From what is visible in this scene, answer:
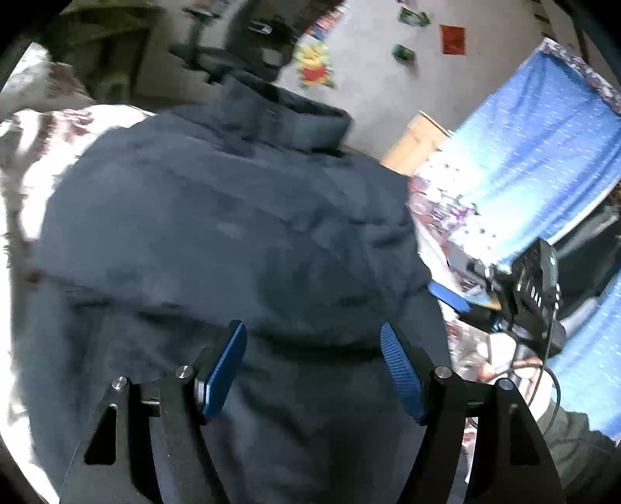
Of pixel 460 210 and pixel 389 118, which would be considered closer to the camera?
pixel 460 210

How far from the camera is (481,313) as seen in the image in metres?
0.219

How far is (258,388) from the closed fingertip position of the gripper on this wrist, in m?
0.084

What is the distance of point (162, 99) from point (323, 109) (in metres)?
1.592

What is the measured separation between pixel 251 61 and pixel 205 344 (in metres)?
0.962

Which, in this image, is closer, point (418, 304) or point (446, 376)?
point (446, 376)

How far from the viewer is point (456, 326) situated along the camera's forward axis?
33.8 cm

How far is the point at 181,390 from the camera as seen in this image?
0.060 m

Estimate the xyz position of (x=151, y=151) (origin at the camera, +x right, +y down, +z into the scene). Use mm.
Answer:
(-201, -136, 225)

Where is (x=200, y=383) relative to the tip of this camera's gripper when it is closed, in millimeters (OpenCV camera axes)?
(-37, 7, -64)

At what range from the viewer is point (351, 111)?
5.761ft

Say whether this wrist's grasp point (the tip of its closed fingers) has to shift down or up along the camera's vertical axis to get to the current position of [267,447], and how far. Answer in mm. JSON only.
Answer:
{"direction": "down", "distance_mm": 103}

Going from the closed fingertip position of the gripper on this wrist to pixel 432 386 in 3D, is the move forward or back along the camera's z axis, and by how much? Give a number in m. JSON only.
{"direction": "back", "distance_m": 0.062}

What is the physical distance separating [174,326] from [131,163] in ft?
0.692

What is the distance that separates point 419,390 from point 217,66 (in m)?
1.017

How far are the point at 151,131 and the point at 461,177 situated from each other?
1.082 metres

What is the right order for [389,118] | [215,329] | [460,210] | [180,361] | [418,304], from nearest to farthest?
[180,361]
[215,329]
[418,304]
[460,210]
[389,118]

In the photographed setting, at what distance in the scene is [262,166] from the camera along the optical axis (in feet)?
1.034

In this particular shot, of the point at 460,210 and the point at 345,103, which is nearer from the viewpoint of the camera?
the point at 460,210

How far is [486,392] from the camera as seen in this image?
0.062 metres

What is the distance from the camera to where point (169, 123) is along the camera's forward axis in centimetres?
24.7

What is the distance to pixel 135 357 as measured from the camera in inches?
4.91

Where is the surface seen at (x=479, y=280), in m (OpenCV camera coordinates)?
(0.142, 0.017, 0.165)

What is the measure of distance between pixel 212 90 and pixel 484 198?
1804mm

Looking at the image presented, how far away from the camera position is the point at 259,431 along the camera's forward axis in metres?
0.138

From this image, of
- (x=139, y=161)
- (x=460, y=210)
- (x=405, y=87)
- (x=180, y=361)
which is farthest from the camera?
(x=405, y=87)

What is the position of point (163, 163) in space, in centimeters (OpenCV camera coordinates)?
(-18.0, -11.8, 23.1)
